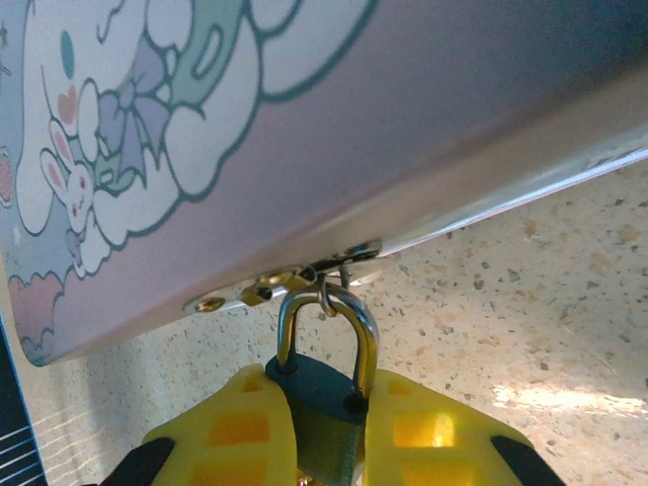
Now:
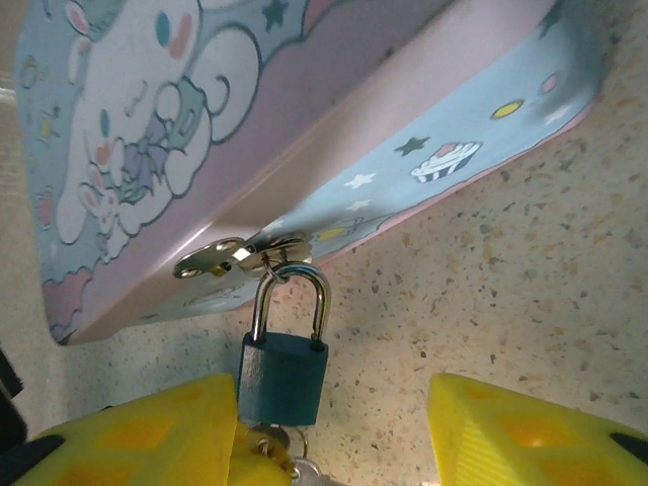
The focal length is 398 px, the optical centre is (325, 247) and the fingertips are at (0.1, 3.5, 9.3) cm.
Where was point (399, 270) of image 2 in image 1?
[516, 266]
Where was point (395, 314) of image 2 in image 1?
[506, 316]
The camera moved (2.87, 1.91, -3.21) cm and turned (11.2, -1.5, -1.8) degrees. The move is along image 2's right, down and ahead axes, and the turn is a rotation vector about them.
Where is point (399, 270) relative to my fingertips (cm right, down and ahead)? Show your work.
In image 1: (516, 266)
Lens distortion: small
Corrected for the turn = (516, 266) rotated by (-11.2, 1.5, 1.8) degrees = (533, 353)
Parallax in x = 533 − 399 = 134 px
Pixels from centre = 533 − 325 = 208 px
Depth = (focal length × move right − pixels from centre × move ahead) ÷ parallax = (398 × 2.87 − 208 × (-3.21)) ÷ 134 = (1142.26 − (-667.68)) ÷ 134 = 1809.94 ÷ 134 = 13.5 cm
Right of the camera = (x − centre x) × depth ÷ focal length = (399 − 325) × 13.5 ÷ 398 = 2.5 cm
Down from the camera = (y − centre y) × depth ÷ focal length = (270 − 247) × 13.5 ÷ 398 = 0.8 cm
From the fingertips = (right, down, depth) − fingertips = (2.5, 0.8, 13.5) − (0.1, 3.5, 9.3) = (2.4, -2.7, 4.2) cm
Between the fingers? no
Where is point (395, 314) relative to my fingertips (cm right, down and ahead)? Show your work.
In image 1: (506, 316)
Lens distortion: small
Corrected for the turn = (506, 316) rotated by (-11.2, 1.5, 1.8) degrees = (526, 408)
Parallax in x = 526 − 395 = 131 px
Pixels from centre = 526 − 325 = 201 px
Depth = (focal length × move right − pixels from centre × move ahead) ÷ parallax = (398 × 2.87 − 201 × (-3.21)) ÷ 131 = (1142.26 − (-645.21)) ÷ 131 = 1787.47 ÷ 131 = 13.6 cm
Right of the camera = (x − centre x) × depth ÷ focal length = (395 − 325) × 13.6 ÷ 398 = 2.4 cm
Down from the camera = (y − centre y) × depth ÷ focal length = (314 − 247) × 13.6 ÷ 398 = 2.3 cm
From the fingertips = (right, down, depth) − fingertips = (2.4, 2.3, 13.6) − (0.1, 3.5, 9.3) = (2.3, -1.2, 4.3) cm
Between the fingers? no
